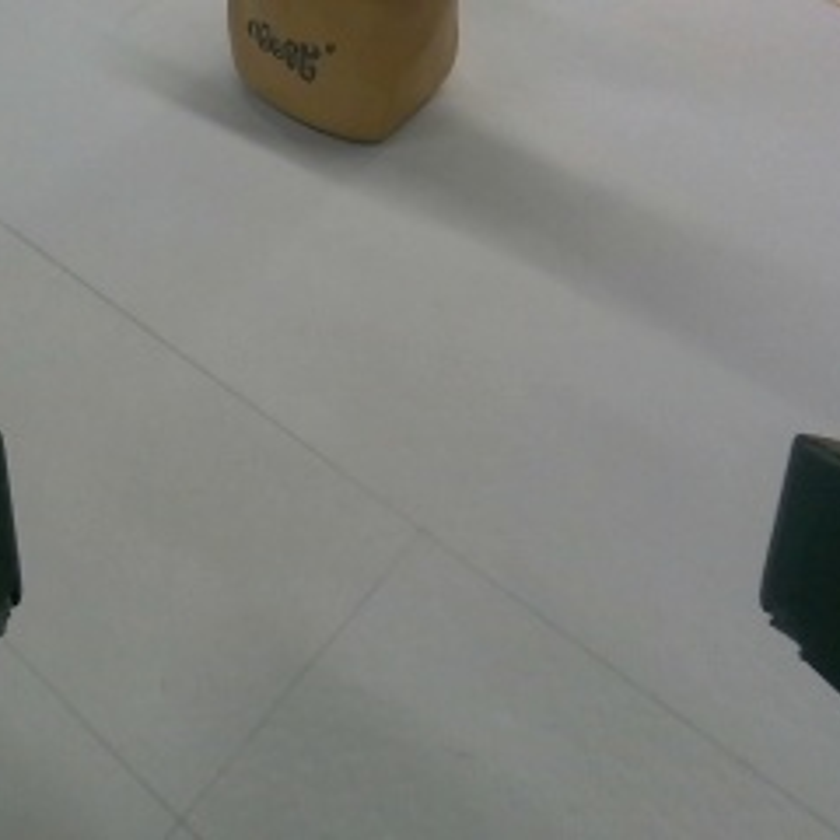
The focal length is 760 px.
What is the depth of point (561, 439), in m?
0.219
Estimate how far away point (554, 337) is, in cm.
23.6
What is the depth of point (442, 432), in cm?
22.1
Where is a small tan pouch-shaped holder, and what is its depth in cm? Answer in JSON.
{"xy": [341, 61], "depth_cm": 25.0}
